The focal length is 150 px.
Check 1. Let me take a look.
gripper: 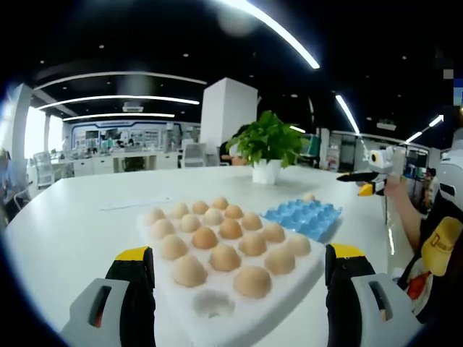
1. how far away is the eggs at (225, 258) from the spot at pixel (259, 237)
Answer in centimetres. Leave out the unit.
6.6
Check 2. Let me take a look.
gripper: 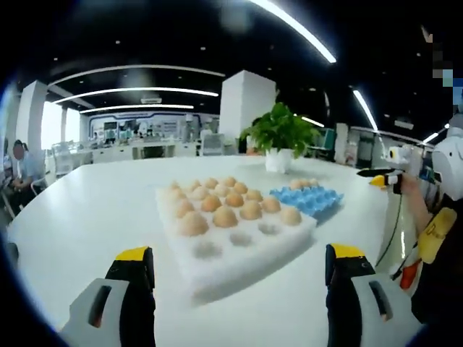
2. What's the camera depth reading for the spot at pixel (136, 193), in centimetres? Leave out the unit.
38.2
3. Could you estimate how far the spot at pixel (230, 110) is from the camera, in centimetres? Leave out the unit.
359.1
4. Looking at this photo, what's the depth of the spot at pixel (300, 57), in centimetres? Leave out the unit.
222.9
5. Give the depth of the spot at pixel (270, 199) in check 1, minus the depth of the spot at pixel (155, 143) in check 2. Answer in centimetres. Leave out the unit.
-212.4
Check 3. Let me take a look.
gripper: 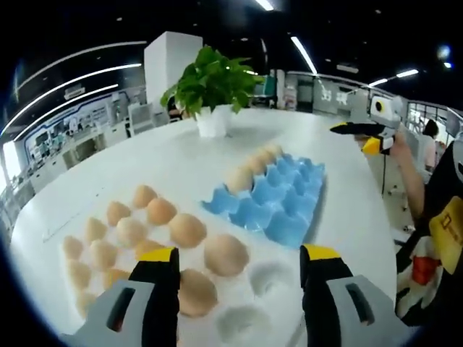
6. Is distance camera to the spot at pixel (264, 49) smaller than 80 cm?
no
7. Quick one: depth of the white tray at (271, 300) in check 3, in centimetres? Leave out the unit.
9.2
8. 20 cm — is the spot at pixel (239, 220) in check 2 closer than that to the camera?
no
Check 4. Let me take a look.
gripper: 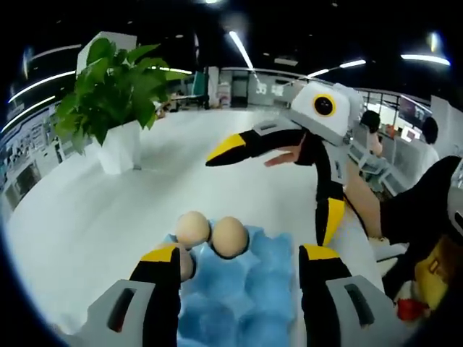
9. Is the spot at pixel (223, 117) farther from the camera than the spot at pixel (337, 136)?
yes
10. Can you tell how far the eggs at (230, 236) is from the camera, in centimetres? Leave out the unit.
15.2
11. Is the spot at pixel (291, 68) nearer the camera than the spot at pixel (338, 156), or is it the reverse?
spot at pixel (338, 156)
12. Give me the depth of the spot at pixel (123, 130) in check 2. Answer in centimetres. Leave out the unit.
427.7
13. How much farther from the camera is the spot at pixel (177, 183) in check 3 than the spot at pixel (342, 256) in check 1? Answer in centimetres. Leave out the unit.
23.9
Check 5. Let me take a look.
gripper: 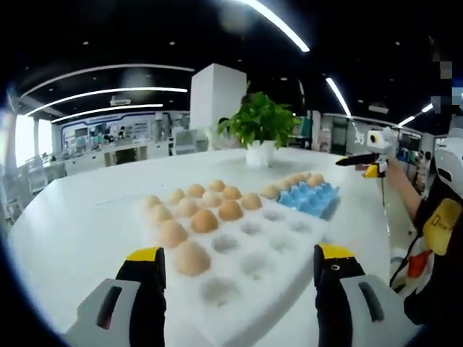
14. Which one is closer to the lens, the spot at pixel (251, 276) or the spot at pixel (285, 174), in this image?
spot at pixel (251, 276)
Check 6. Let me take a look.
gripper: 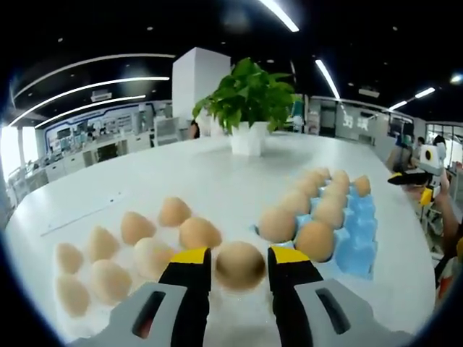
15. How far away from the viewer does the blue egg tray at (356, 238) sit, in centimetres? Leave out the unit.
12.8
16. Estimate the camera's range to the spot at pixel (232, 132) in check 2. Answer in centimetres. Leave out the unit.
358.1
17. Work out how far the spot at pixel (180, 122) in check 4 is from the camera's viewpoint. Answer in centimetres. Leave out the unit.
86.2
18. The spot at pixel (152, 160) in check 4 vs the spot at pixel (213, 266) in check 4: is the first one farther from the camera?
yes
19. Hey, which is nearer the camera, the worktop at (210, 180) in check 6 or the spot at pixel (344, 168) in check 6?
worktop at (210, 180) in check 6
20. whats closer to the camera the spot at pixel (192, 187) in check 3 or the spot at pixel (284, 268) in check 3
spot at pixel (284, 268) in check 3
